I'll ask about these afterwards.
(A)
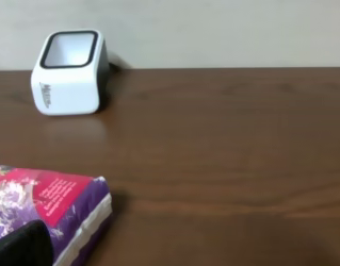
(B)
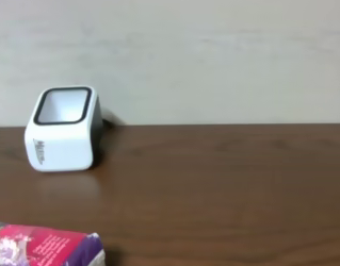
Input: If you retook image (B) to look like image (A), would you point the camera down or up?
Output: down
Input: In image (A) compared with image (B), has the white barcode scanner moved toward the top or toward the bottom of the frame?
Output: toward the top
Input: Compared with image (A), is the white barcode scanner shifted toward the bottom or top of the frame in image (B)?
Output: bottom
